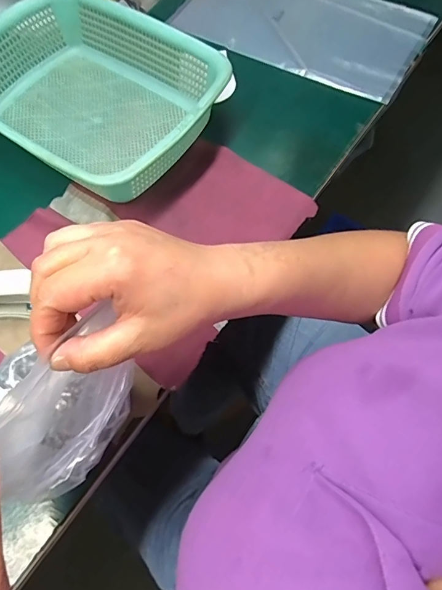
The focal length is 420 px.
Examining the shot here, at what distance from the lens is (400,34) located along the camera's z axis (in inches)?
23.08

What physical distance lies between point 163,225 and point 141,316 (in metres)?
0.25

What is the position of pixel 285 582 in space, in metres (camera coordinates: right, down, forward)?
(0.033, 0.149, 0.225)

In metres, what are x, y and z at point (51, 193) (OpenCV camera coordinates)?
(-0.196, -0.117, 0.467)

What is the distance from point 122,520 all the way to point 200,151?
0.49 meters

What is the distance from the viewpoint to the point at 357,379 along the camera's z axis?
278 mm

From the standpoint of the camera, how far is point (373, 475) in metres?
0.23

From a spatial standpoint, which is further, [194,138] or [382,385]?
[194,138]

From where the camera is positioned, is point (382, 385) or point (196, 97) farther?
point (196, 97)

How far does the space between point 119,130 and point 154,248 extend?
0.35 meters

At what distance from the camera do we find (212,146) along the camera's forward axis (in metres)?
0.49

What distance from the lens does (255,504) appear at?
0.27m

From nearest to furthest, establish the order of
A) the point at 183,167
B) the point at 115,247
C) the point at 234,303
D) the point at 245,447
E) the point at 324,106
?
1. the point at 115,247
2. the point at 234,303
3. the point at 245,447
4. the point at 183,167
5. the point at 324,106

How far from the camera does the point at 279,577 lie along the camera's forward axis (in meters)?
0.23

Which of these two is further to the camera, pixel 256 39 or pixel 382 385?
pixel 256 39

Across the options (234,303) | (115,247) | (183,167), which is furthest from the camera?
(183,167)

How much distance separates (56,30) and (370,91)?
41.9 centimetres

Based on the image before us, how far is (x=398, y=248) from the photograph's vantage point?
1.103ft

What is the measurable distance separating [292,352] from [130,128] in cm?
36.7

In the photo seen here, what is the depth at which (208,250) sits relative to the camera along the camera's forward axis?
0.26 m

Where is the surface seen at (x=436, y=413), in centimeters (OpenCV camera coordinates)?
(11.4, 6.2, 23.2)

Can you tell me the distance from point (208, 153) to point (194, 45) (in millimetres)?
119

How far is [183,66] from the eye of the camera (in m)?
0.49
